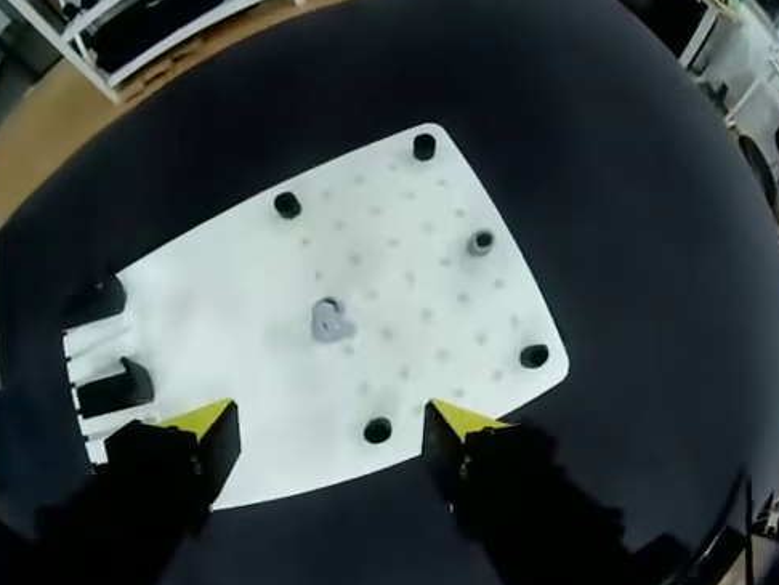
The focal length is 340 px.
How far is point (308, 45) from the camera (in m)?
0.222
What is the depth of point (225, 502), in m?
0.150
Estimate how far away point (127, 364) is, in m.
0.138
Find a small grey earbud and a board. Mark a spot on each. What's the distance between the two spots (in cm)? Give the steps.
Small grey earbud: at (330, 321), depth ≈ 13.6 cm
Board: at (257, 279), depth ≈ 17.5 cm
Difference across the image ≈ 4.4 cm
Depth difference = 17.5 − 13.6 = 3.9 cm
Distance = √(difference across the image² + depth difference²) = √(4.4² + 3.9²) = 5.9 cm
